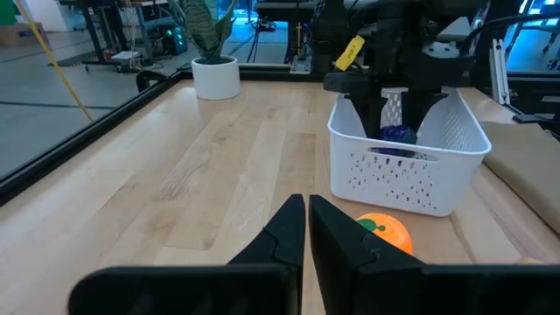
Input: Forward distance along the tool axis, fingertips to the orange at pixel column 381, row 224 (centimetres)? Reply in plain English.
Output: To be level with the orange at pixel column 381, row 224, the gripper must still advance 10.3 centimetres.
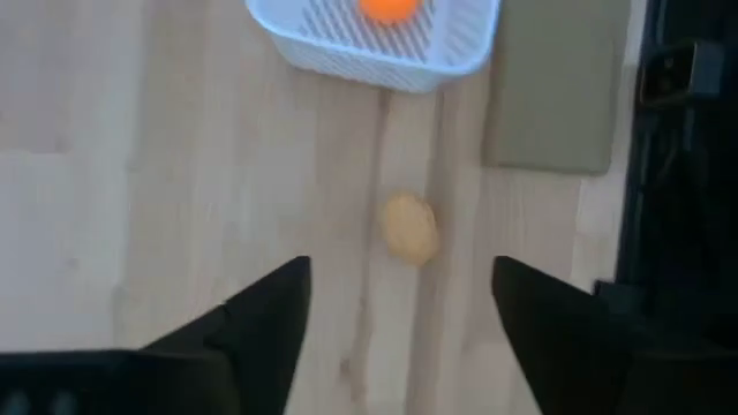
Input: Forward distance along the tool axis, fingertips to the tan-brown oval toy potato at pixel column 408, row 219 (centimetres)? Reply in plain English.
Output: To be level with the tan-brown oval toy potato at pixel column 408, row 219, the gripper must still advance 17.0 centimetres.
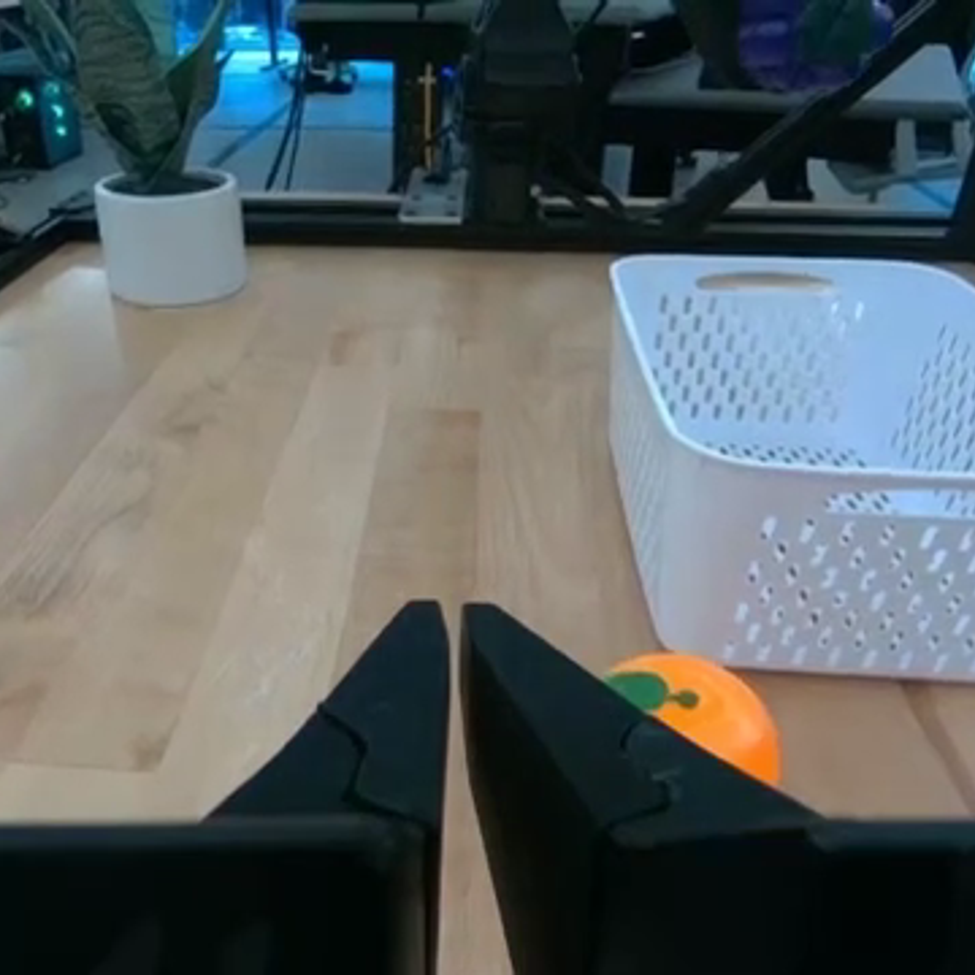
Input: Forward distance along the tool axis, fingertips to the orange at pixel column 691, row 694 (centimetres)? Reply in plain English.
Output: To be level with the orange at pixel column 691, row 694, the gripper must still advance 10.1 centimetres.
